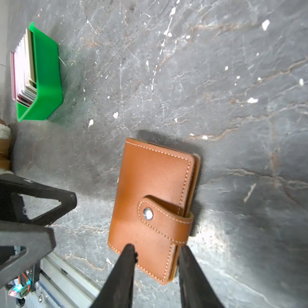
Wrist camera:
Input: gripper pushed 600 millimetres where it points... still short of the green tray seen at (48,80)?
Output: nope
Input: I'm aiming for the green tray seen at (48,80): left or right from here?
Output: left
